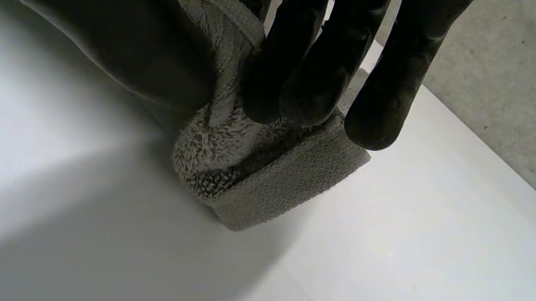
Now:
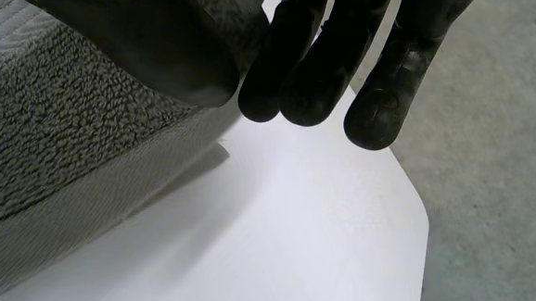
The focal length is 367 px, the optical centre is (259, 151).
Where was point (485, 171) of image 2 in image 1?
out of view
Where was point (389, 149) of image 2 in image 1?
[534, 191]
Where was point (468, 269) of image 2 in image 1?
out of view
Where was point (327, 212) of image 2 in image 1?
[523, 265]
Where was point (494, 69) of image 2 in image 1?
out of view
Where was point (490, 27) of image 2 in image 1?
out of view
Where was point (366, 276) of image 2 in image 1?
out of view
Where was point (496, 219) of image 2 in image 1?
out of view
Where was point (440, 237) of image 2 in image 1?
out of view
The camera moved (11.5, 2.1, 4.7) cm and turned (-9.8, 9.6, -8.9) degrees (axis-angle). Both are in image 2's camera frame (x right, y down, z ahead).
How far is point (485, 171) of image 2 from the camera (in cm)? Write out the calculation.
Same point in image 1: out of view, so can't triangulate
Estimated depth ≈ 55.3 cm
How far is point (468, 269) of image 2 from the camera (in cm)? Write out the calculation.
Same point in image 1: out of view, so can't triangulate
Estimated depth ≈ 61.7 cm
